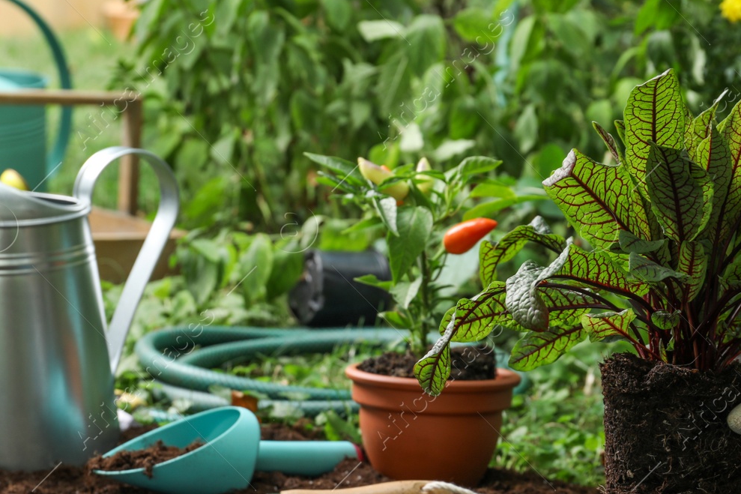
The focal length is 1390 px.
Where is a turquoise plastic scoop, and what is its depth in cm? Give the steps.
Location: (224, 454)
Endpoints: (94, 471), (363, 452)
Size in pixels = sqrt((363 - 94)^2 + (471 - 452)^2) = 270 px
Real size ≈ 20.3 cm
Depth = focal length * real size / size in pixels = 1390 * 20.3 / 270 = 104.5 cm
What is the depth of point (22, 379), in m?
1.054
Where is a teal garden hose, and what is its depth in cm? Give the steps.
Location: (239, 343)
Endpoints: (142, 364), (524, 375)
Size in pixels = sqrt((524 - 142)^2 + (375 - 364)^2) = 382 px
Real size ≈ 37.8 cm
Depth = focal length * real size / size in pixels = 1390 * 37.8 / 382 = 137.5 cm
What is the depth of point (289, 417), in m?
1.216
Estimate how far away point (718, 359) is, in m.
0.827
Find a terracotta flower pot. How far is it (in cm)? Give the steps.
Location: (431, 424)
Endpoints: (360, 422), (500, 428)
Size in pixels = sqrt((500 - 360)^2 + (428 - 422)^2) = 140 px
Real size ≈ 10.6 cm
Depth = focal length * real size / size in pixels = 1390 * 10.6 / 140 = 105.2 cm
